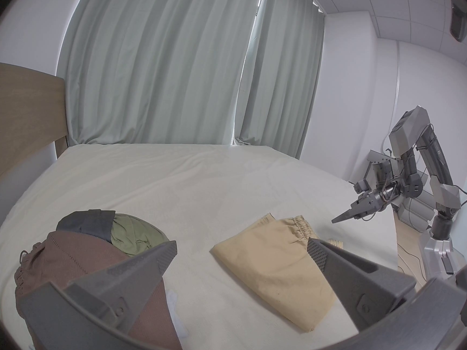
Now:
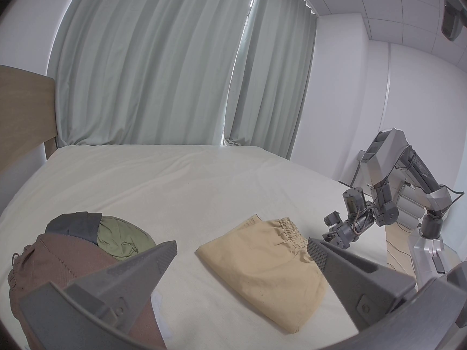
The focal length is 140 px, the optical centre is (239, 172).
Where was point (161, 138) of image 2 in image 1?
[171, 138]
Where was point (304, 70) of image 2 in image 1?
[313, 69]
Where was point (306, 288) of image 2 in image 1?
[321, 286]
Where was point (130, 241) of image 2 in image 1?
[144, 239]
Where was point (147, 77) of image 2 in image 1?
[157, 78]
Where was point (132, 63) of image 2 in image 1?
[142, 63]
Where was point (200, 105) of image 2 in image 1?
[210, 105]
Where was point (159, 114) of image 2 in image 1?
[169, 113]
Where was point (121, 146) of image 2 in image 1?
[132, 145]
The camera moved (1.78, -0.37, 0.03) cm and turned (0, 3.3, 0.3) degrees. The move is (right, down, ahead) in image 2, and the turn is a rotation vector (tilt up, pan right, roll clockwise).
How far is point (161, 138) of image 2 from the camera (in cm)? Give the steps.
Same point in image 1: (171, 138)
Lens distortion: too large to triangulate
Estimated depth ≈ 107.0 cm
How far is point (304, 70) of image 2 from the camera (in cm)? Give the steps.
Same point in image 1: (313, 69)
Lens distortion: too large to triangulate
Estimated depth ≈ 172.7 cm
